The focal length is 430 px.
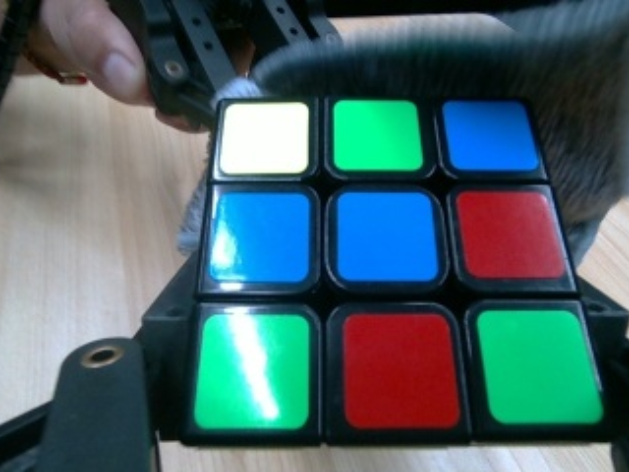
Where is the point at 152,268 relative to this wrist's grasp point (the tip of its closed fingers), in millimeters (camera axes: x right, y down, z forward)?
(-107, 13, 142)

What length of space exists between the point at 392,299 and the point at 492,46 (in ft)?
0.223

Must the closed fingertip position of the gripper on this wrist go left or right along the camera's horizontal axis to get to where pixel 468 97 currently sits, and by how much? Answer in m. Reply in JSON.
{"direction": "right", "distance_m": 0.019}

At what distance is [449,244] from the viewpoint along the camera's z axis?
7.3 centimetres

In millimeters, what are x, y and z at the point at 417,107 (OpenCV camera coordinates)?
(20, -25, 84)

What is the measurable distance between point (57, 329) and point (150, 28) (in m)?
0.160

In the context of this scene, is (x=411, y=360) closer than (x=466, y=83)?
Yes

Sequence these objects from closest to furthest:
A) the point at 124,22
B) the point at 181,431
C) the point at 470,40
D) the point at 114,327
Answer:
1. the point at 181,431
2. the point at 470,40
3. the point at 124,22
4. the point at 114,327

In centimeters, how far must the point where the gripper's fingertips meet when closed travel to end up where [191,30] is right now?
10.1

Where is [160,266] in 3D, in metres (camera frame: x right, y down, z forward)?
(-0.091, 0.018, 0.255)

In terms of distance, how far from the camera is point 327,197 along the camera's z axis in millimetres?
79

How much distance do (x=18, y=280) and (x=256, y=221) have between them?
226 mm

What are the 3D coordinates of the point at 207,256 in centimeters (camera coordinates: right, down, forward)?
(-1.8, 0.4, 7.4)

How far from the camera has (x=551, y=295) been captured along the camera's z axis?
0.069 meters

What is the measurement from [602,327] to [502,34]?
68mm

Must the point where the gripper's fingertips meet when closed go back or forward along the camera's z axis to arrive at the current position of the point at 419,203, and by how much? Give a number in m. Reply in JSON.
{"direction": "back", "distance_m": 0.037}

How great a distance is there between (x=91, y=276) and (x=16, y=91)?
22.4 centimetres

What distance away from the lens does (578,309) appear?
67 millimetres

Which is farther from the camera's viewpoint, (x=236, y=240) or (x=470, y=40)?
(x=470, y=40)

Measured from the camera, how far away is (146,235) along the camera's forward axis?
0.271 m

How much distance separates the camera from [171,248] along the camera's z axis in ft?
0.872

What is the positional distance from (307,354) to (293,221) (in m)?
0.023

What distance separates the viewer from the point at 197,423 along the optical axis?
0.206 ft

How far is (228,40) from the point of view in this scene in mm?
179

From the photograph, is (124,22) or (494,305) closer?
(494,305)

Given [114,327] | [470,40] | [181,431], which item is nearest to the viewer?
[181,431]

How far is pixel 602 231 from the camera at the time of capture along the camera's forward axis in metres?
0.312
